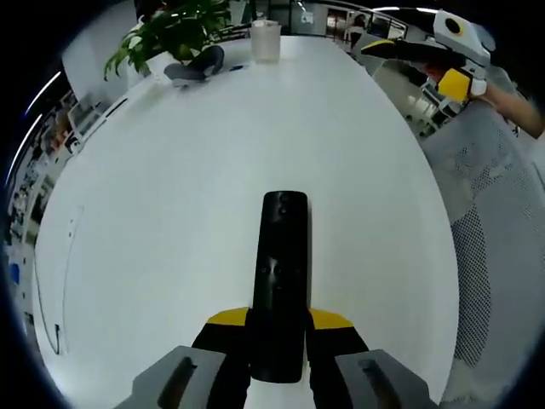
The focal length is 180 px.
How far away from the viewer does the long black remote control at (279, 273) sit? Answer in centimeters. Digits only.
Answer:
11.5
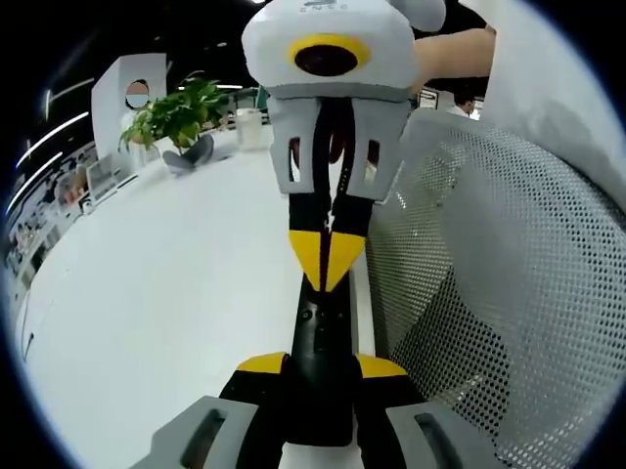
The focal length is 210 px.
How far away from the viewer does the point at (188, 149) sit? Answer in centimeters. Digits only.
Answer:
49.0
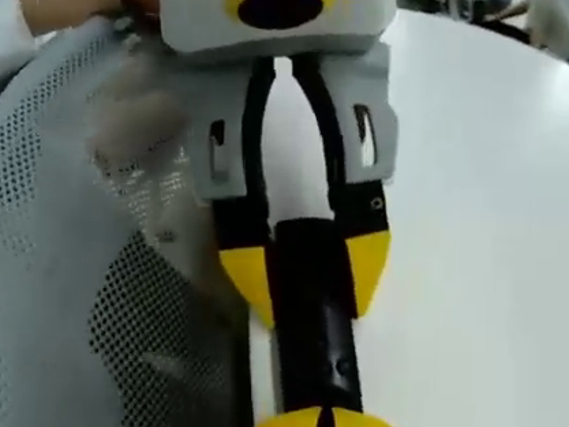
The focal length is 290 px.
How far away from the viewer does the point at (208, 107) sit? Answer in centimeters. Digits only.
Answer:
11.3
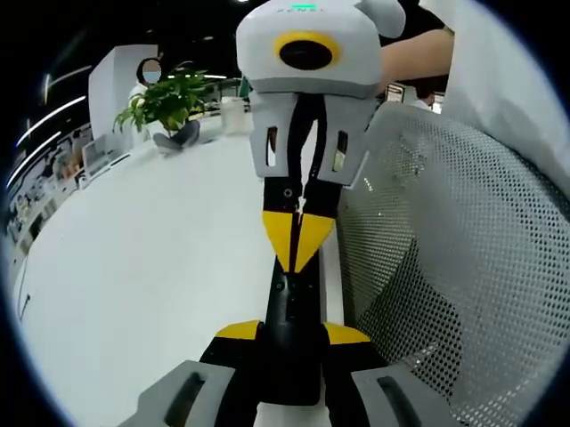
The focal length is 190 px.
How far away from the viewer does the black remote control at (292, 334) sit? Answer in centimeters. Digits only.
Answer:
10.1
